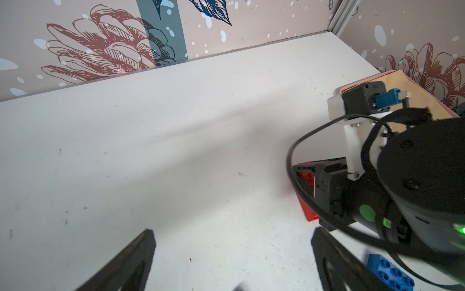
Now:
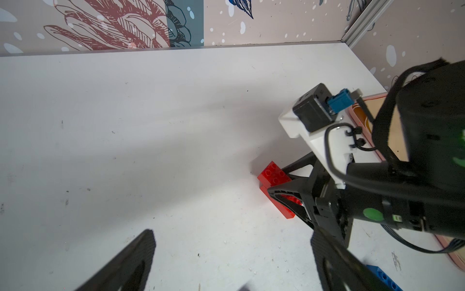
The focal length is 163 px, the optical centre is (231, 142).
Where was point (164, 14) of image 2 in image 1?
[146, 37]
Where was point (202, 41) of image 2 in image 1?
[186, 55]
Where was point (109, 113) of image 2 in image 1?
[102, 136]
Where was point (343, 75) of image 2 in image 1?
[330, 63]
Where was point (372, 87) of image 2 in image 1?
[364, 70]
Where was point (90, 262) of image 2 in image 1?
[89, 275]
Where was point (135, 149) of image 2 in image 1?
[127, 165]
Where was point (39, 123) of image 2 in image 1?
[40, 153]
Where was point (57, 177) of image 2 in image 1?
[57, 200]
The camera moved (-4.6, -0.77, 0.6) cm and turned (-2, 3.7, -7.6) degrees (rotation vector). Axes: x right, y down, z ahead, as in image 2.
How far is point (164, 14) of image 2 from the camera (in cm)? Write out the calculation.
Match in image 1: (146, 37)
Lens distortion: small, but non-square pixels can throw off triangulation
Depth ≈ 36.0 cm
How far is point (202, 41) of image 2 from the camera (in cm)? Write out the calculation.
Match in image 1: (186, 55)
Lens distortion: small, but non-square pixels can throw off triangulation
Depth ≈ 43.5 cm
